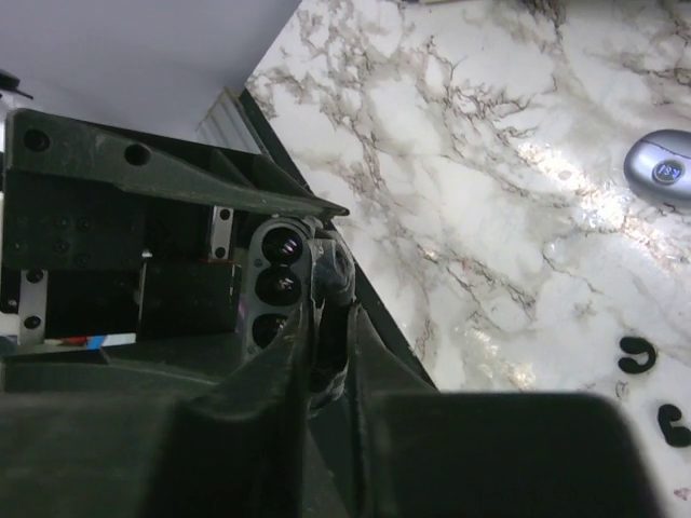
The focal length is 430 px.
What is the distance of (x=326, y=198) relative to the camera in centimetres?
51.5

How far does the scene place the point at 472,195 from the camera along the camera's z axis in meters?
0.40

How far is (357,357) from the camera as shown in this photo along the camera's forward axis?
0.320 feet

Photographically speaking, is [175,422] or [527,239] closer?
[175,422]

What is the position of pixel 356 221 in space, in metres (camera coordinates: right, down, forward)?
(0.010, -0.045, 0.480)

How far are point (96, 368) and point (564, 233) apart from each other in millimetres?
335

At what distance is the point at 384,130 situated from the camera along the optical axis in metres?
0.48

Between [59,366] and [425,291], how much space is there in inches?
12.27

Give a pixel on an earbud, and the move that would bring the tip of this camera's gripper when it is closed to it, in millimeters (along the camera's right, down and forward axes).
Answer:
[633,366], offset (207, 55, 147)

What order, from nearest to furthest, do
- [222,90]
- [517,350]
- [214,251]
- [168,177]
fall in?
[168,177] → [214,251] → [517,350] → [222,90]

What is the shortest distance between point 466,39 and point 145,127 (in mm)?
516

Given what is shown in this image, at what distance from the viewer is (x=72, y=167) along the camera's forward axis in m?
0.15

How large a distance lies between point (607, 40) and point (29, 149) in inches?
16.11

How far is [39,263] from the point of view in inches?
6.52

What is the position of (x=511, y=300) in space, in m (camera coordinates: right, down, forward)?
(0.139, 0.034, 0.361)

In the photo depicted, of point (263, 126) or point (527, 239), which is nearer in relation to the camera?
point (527, 239)

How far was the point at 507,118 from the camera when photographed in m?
0.39

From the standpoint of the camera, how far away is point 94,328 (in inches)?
7.69
